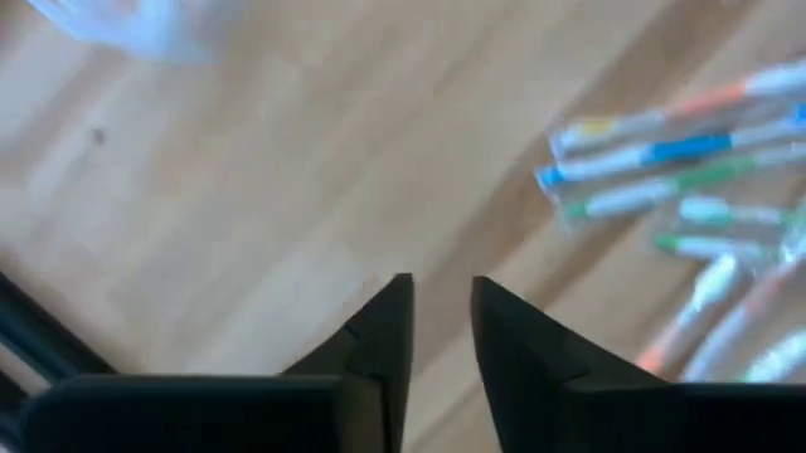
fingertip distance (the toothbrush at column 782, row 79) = 11.5 inches
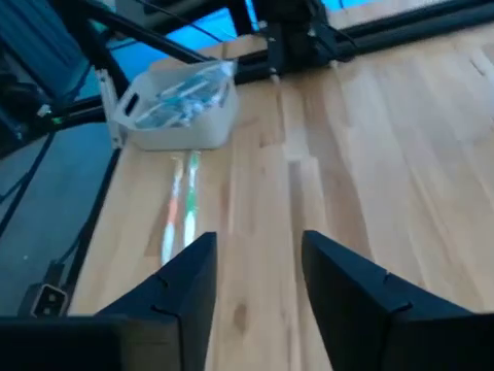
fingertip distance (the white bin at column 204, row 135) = 17.5 inches
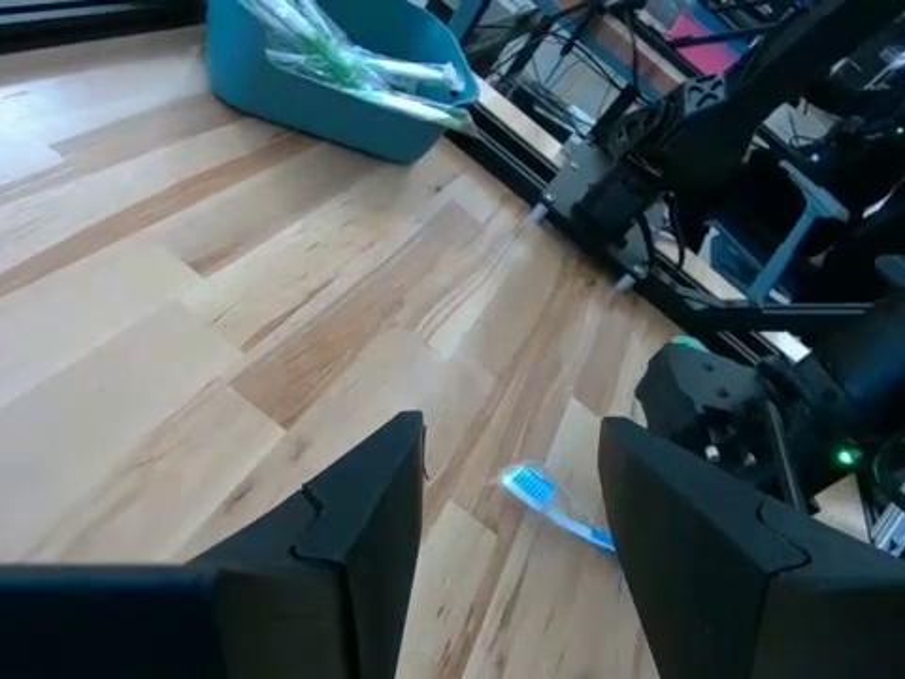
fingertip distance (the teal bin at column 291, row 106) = 16.0 inches
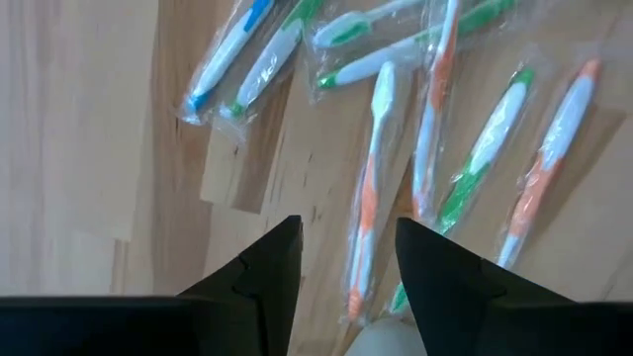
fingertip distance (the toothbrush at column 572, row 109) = 7.4 inches
